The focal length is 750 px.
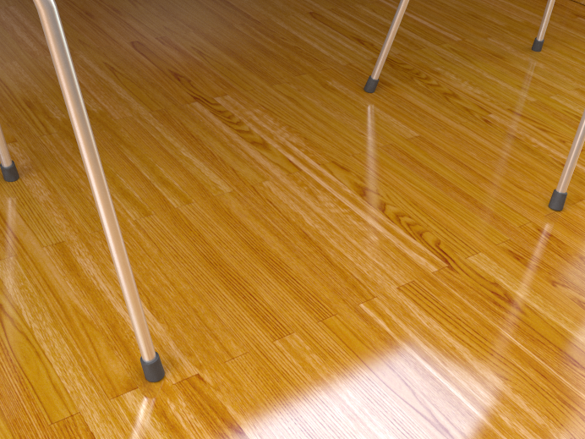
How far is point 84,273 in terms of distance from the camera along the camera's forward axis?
29.7 inches

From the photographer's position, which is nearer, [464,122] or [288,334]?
[288,334]

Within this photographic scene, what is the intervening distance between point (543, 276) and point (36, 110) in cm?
69

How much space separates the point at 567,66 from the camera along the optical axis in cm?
134

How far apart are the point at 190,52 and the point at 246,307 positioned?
62 cm

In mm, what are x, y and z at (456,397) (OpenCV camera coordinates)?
(147, 159, 674)

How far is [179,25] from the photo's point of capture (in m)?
1.32

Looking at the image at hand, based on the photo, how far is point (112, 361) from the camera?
663 millimetres

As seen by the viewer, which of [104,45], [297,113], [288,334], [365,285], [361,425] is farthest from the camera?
[104,45]

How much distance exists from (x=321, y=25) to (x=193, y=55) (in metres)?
0.29

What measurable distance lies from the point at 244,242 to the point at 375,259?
0.15 metres

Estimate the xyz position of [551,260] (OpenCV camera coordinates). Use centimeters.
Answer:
(29, 5, 86)

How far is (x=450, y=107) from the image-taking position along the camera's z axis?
116 centimetres

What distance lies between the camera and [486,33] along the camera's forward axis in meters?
1.44

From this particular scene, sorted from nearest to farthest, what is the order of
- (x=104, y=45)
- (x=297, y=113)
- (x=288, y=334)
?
(x=288, y=334), (x=297, y=113), (x=104, y=45)

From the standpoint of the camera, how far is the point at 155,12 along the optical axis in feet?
4.47

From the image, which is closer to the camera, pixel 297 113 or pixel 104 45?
pixel 297 113

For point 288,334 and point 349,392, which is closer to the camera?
point 349,392

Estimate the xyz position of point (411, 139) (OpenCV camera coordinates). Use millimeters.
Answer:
(167, -113, 1062)

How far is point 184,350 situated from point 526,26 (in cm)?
110

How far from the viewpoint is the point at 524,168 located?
3.37 ft

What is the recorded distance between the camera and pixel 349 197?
922mm

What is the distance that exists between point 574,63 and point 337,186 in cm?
66
